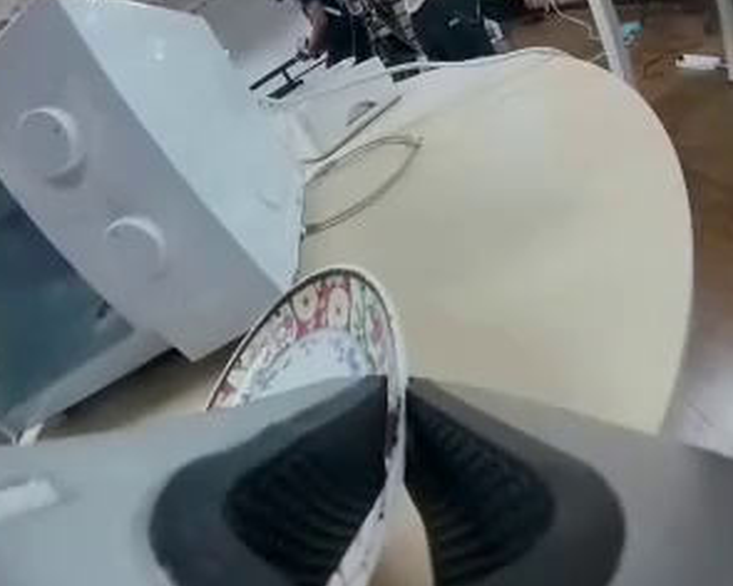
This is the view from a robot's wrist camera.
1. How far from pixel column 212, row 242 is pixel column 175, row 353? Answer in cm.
In the real scene, pixel column 175, row 353 and pixel column 212, row 242 are separated by 16.1 cm, point to point.
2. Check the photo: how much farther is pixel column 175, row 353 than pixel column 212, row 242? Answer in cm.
Depth-wise, pixel column 175, row 353 exceeds pixel column 212, row 242 by 11.2 cm.
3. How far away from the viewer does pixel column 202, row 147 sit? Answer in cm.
In this image, the depth of pixel column 202, row 147 is roughly 22.2 cm.
